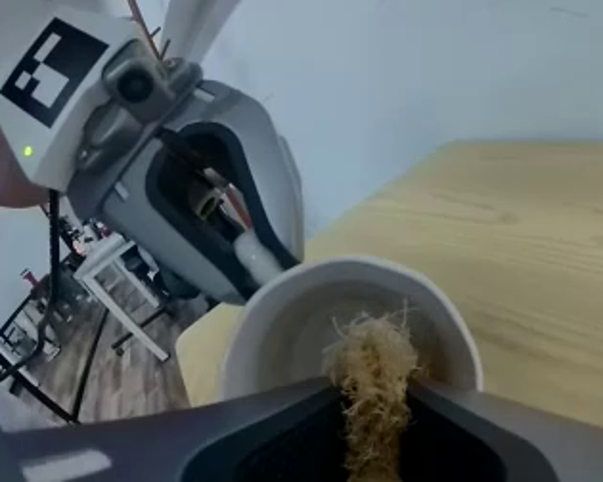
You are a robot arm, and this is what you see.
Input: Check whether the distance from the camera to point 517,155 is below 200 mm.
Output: No
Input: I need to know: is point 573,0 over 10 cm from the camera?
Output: Yes
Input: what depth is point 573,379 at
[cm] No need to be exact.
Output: 11 cm
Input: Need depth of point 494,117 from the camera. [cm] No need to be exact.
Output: 42 cm
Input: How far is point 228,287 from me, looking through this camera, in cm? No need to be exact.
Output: 13 cm
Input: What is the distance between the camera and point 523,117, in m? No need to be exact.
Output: 0.37 m
